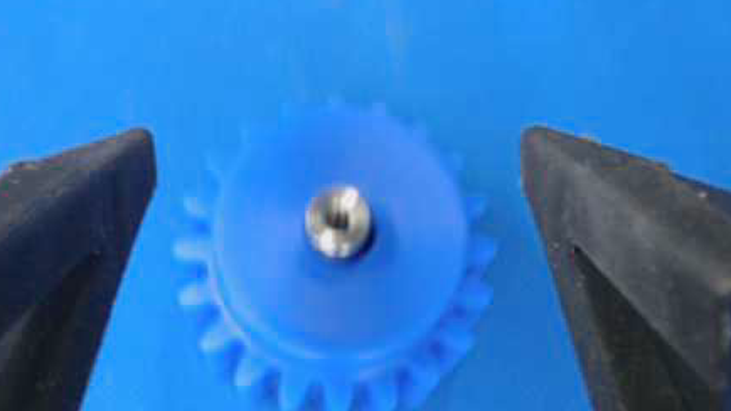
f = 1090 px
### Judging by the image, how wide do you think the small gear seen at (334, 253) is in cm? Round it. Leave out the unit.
6

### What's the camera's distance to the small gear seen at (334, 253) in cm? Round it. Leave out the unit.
21

